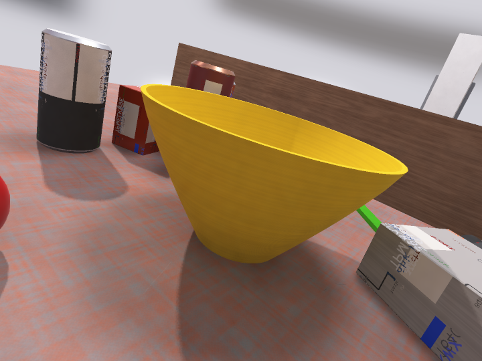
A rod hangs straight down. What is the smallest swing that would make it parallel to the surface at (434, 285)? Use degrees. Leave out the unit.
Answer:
0
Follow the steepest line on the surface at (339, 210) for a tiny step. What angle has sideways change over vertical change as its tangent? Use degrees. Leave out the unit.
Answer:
29
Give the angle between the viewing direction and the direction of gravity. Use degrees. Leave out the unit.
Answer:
71
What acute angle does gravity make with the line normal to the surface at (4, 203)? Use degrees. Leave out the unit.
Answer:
79
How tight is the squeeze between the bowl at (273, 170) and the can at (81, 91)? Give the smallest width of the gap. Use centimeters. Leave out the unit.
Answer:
10.7
